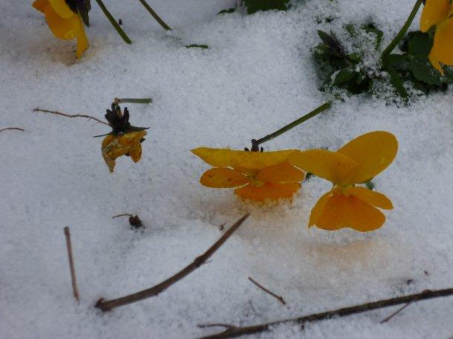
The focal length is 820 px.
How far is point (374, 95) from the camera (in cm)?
41.3
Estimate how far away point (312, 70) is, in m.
0.43
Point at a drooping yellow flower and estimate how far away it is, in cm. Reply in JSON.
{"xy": [449, 22], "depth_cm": 37.5}
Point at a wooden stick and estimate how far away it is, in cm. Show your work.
Pixel: (174, 277)
Edge pixels: (103, 310), (248, 215)
Size in pixels = sqrt((248 - 103)^2 + (310 - 215)^2) = 173 px
True size: about 6.3 cm
Distance = focal length * true size / size in pixels = 820 * 6.3 / 173 = 29.9 cm
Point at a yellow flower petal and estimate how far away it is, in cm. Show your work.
Pixel: (349, 214)
Edge pixels: (322, 212), (384, 218)
Size in pixels = sqrt((384 - 322)^2 + (218 - 212)^2) = 62 px
True size: about 2.5 cm
Distance = focal length * true size / size in pixels = 820 * 2.5 / 62 = 33.1 cm
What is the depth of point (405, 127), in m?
0.40
